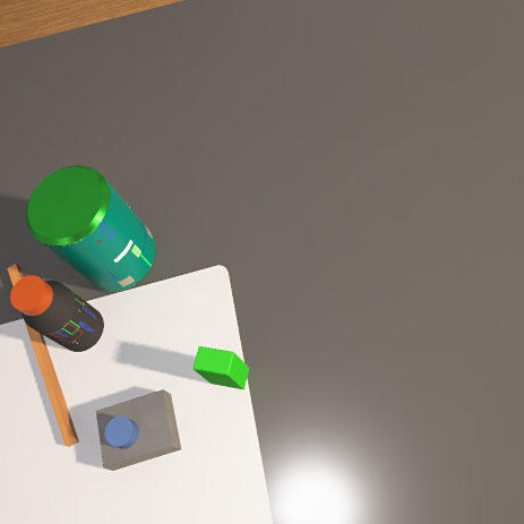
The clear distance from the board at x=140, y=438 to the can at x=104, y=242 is 4.2 inches.
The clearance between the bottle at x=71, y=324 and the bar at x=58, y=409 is 0.6 inches.
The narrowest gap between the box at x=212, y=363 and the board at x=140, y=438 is 1.4 inches.
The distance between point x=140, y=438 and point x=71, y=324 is 4.4 inches.
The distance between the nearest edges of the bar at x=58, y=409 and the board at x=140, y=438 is 1.0 inches.
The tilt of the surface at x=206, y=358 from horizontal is 0°.
